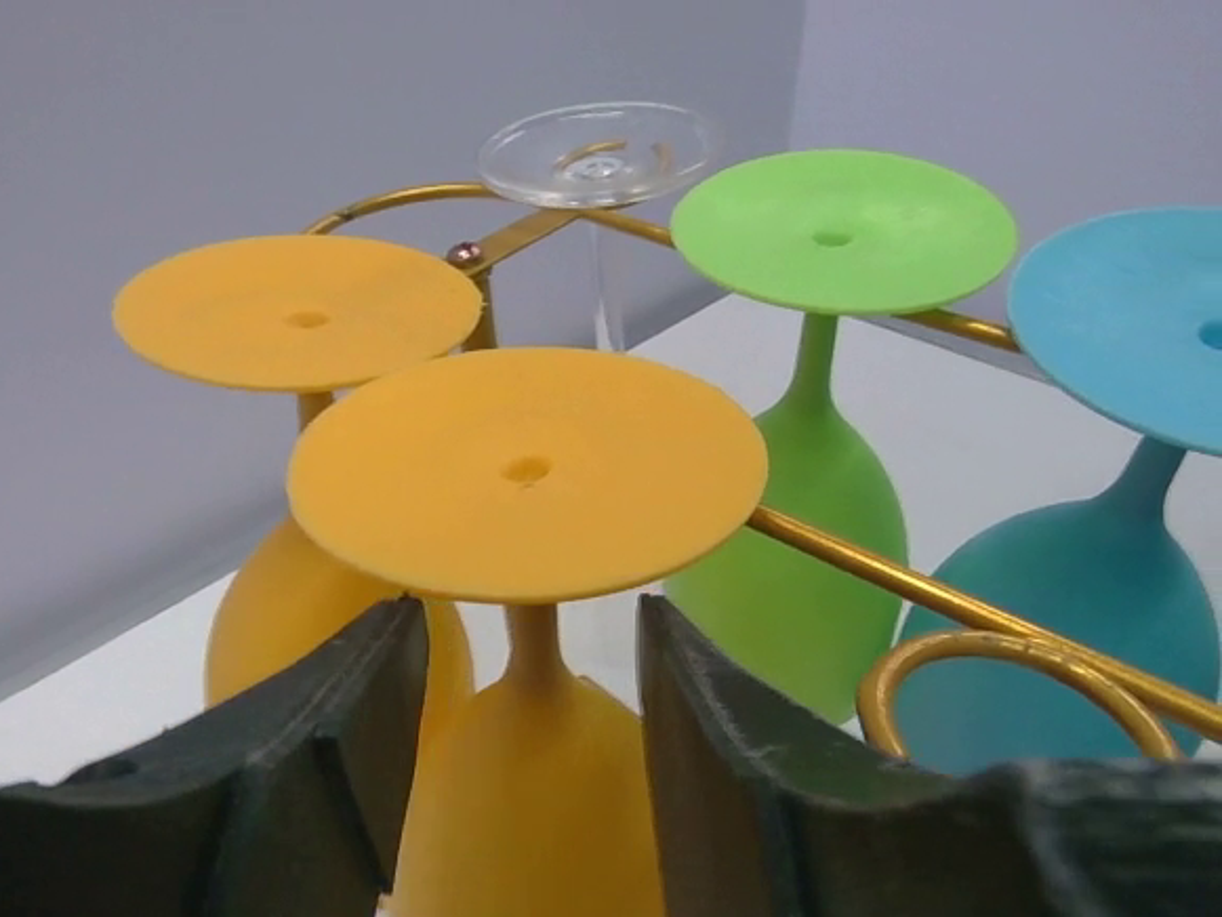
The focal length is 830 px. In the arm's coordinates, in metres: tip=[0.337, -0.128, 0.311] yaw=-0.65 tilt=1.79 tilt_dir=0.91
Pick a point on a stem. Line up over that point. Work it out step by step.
Stem: at (537, 667)
Where the gripper would land: (532, 602)
Gap right in the image ≈ 0.000 m
Gap up in the image ≈ -0.001 m
Image right, in the arm's axes = (cos(yaw), sin(yaw)) = (cos(-0.65), sin(-0.65)) = (0.796, -0.605)
Image up, in the arm's axes = (-sin(yaw), cos(yaw)) = (0.605, 0.796)
Move = gap right · image right + gap up · image up = 0.000 · (0.796, -0.605) + (-0.001) · (0.605, 0.796) = (-0.001, -0.001) m
Goal = tip + move = (0.337, -0.128) + (-0.001, -0.001) = (0.336, -0.129) m
Length of the move = √((-0.001)² + (-0.001)²) = 0.001 m
Already lined up (within 0.02 m)? 0.001 < 0.02, so yes
